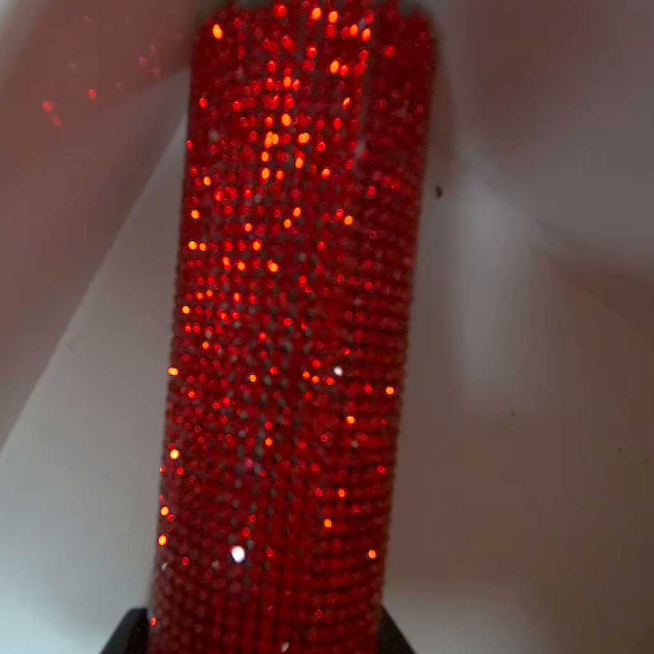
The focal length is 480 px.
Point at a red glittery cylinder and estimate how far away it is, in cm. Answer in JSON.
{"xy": [312, 59], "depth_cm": 6.3}
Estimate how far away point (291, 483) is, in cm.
6.5
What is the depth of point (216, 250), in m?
0.07
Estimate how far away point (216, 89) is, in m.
0.07
